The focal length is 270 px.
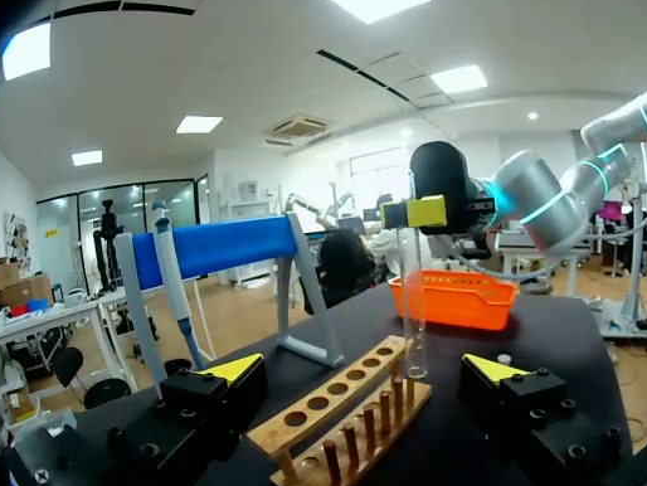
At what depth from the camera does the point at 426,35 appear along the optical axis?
1751 mm

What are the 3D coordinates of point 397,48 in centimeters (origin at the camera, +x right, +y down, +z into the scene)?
(62.3, -190.9, 202.0)

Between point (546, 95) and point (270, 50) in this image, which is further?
point (546, 95)

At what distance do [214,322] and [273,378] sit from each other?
9.146ft

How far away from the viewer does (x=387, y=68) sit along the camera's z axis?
242.7 cm

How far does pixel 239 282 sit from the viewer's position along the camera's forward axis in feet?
14.647

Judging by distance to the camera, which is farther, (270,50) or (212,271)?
(270,50)

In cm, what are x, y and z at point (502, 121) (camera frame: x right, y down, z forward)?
(294.5, -216.8, 346.6)

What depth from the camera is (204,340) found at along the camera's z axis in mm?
2378

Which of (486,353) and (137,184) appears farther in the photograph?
(137,184)

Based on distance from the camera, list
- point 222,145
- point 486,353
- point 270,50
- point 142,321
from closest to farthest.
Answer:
point 142,321 → point 486,353 → point 270,50 → point 222,145

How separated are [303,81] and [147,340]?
10.296ft

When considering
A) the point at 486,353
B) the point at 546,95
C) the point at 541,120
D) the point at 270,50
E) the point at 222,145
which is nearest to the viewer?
the point at 486,353

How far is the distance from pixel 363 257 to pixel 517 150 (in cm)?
443.0

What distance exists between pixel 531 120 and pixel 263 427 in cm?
508.2

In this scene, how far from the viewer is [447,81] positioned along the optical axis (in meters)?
2.541

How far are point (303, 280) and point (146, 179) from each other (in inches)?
230.50

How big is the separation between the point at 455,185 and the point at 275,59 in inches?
104.25

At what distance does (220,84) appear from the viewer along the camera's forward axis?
8.029ft

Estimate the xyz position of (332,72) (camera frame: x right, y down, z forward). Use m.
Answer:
(0.036, -1.882, 2.518)

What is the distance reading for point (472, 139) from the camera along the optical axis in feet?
14.321

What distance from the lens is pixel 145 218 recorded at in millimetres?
4771

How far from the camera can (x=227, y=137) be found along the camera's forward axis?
4180 mm
